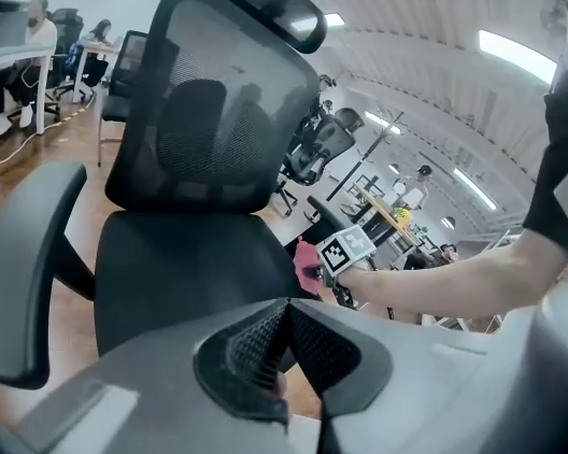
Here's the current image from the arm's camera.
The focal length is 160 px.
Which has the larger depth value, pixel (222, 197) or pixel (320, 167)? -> pixel (320, 167)
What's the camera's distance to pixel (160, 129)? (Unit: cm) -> Roughly 25.5 cm.
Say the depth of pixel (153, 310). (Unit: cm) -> I'd estimate 21.2 cm.
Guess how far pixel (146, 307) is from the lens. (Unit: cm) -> Looks like 20.8 cm.
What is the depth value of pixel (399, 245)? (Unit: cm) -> Close to 338.0 cm.
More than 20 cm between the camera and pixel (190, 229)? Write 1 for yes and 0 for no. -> 1
